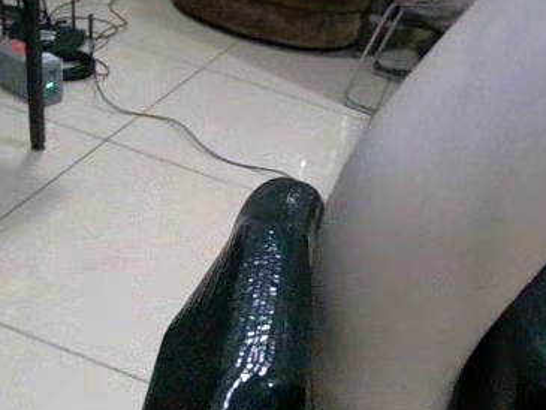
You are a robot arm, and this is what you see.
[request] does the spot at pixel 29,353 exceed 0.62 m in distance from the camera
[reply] yep
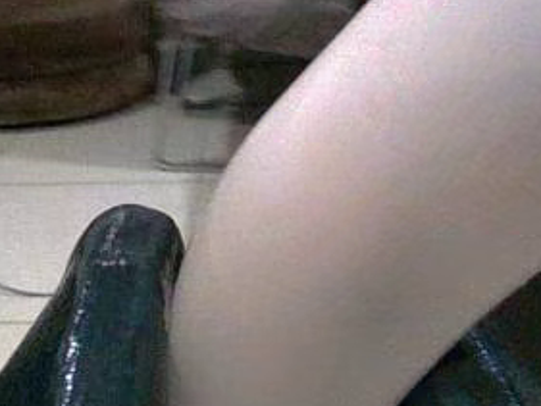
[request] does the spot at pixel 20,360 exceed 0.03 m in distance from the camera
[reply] yep
